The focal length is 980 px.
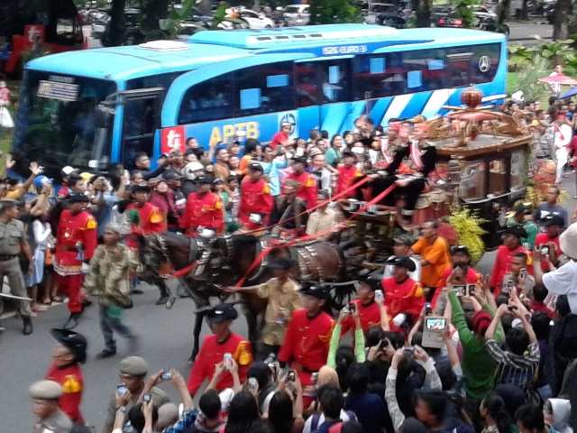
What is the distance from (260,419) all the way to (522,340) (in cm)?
200

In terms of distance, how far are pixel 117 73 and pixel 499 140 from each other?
5.64 m

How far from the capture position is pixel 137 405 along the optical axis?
6.10m

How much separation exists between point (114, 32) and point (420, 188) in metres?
15.9

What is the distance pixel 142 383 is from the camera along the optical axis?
6.63 meters

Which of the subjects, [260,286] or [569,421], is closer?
[569,421]

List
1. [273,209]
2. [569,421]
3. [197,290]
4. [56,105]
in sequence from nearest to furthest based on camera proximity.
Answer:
[569,421] < [197,290] < [273,209] < [56,105]

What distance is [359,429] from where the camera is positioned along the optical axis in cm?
528

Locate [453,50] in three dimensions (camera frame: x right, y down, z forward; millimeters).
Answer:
(3450, -3469, 20391)

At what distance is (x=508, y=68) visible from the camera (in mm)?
29656

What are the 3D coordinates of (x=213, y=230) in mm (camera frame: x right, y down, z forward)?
(-755, 140, 9812)

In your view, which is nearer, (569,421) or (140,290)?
(569,421)

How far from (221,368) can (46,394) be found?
1.16m

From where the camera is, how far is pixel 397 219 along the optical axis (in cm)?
1020

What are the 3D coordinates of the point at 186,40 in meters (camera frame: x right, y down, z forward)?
(-1.93, -3.32, 18.44)

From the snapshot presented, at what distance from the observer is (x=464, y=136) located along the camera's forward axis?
1151cm

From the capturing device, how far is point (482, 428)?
619 centimetres

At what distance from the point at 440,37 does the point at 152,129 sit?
806 cm

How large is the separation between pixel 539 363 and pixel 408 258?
199 cm

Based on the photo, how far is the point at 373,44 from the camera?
18453 millimetres

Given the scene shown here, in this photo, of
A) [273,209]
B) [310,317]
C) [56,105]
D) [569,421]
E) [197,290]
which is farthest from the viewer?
[56,105]

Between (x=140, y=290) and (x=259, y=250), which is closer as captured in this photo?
(x=259, y=250)

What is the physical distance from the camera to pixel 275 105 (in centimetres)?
1677
